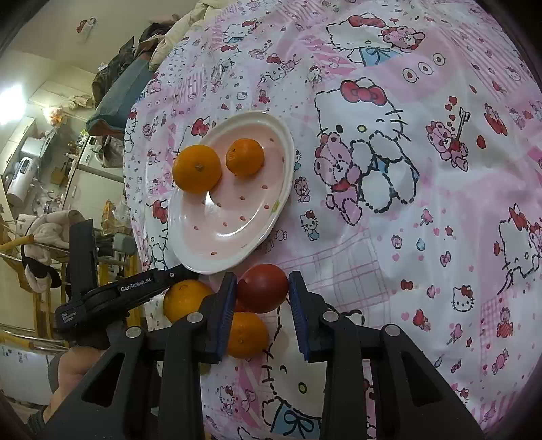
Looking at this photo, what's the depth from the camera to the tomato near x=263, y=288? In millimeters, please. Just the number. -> 110
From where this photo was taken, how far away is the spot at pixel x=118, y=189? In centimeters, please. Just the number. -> 218.5
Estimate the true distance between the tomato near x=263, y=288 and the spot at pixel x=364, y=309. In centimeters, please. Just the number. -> 7.4
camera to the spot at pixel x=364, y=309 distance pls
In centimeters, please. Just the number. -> 12.2
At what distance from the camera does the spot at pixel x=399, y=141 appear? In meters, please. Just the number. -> 0.128
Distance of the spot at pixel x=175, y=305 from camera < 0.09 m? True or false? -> false
